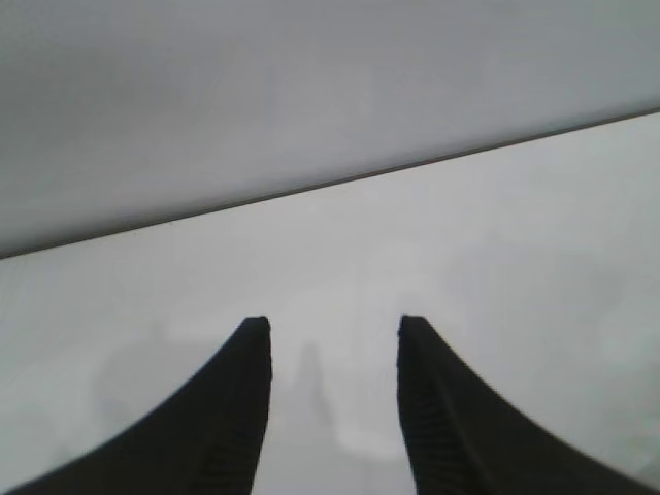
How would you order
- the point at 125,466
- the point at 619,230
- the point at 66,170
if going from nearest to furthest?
the point at 125,466, the point at 66,170, the point at 619,230

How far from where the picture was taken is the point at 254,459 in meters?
0.10

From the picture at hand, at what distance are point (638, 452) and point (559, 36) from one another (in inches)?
8.60

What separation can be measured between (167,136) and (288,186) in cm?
9.5

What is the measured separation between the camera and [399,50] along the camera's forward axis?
0.24 meters

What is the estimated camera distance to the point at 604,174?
0.34 metres

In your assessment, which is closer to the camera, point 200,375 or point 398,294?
point 200,375

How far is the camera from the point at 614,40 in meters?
0.28

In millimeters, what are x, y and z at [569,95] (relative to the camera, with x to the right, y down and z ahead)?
(142, -84, 326)

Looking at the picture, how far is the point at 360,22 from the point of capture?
0.718 feet

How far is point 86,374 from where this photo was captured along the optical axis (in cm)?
26.8

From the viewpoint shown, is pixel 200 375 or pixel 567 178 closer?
pixel 200 375

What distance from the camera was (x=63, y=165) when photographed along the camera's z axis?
247 mm

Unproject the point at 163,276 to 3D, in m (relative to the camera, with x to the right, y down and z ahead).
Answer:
(-0.094, 0.024, 0.290)

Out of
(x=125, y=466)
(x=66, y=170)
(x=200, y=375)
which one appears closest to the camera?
(x=125, y=466)

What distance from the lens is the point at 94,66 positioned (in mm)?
199

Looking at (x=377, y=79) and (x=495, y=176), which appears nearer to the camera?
(x=377, y=79)

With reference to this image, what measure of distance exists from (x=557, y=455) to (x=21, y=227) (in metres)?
0.29

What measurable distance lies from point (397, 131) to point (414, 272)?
0.269 feet

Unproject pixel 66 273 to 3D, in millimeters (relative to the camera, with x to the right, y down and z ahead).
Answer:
(-144, 21, 286)

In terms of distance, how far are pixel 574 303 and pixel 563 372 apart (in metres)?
0.04

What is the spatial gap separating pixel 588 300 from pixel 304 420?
0.577 ft

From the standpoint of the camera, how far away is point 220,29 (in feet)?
0.66
